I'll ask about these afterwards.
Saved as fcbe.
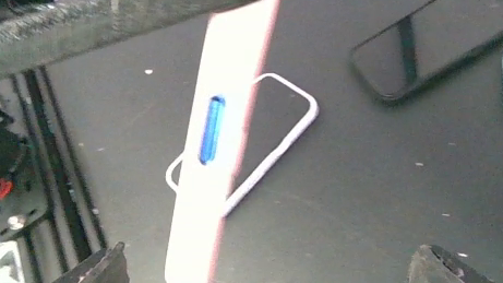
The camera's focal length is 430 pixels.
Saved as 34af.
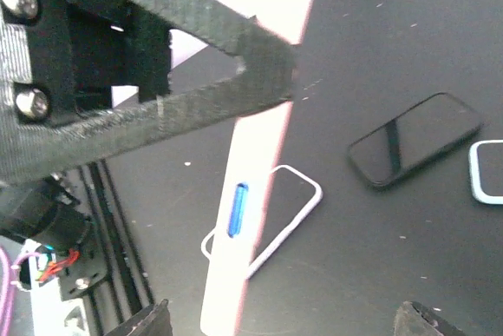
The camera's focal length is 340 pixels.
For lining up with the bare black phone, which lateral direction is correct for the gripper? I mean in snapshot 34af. right
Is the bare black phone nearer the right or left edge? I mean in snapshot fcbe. right
